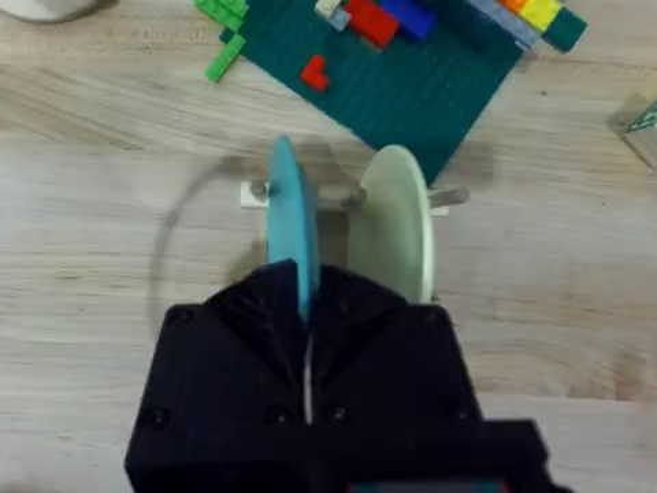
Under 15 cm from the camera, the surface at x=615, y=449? No.
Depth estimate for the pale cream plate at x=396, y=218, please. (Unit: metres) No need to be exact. 0.23 m.
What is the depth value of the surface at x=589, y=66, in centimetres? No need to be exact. 33 cm.
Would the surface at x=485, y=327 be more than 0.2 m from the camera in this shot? Yes.
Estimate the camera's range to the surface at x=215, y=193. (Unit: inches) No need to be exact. 12 in.
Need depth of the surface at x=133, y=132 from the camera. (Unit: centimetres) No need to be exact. 30 cm.
